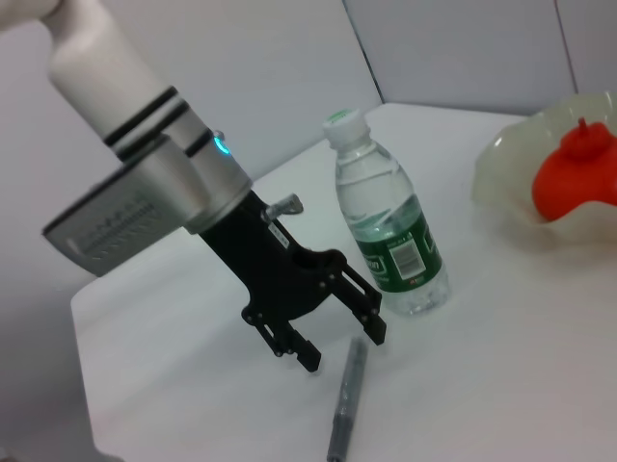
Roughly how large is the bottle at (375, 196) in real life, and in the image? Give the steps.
True span: about 17.8 cm
Edges: (341, 110), (422, 311)
Span in pixels = sqrt((422 - 341)^2 + (311 - 110)^2) = 217 px
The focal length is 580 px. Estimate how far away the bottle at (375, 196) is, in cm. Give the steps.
Depth = focal length * true span / span in pixels = 580 * 17.8 / 217 = 47.6 cm
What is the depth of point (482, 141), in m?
0.718
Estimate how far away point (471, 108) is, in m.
0.822
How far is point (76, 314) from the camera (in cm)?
80.4
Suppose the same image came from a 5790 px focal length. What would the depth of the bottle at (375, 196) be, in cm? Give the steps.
Depth = focal length * true span / span in pixels = 5790 * 17.8 / 217 = 474.9 cm
